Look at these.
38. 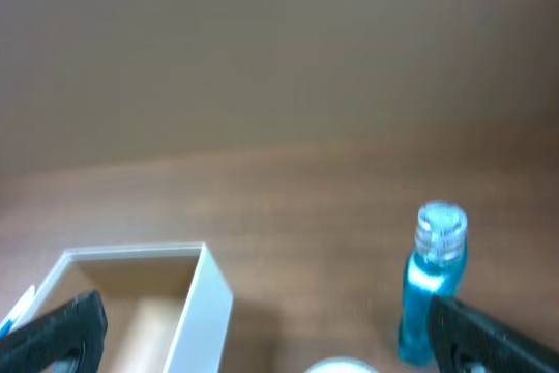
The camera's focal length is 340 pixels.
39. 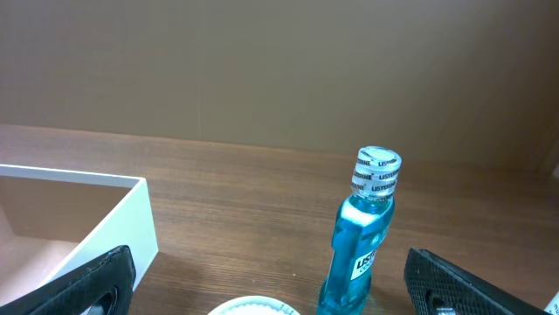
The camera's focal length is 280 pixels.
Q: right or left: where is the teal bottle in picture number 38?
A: right
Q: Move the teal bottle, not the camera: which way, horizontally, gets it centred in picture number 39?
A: left
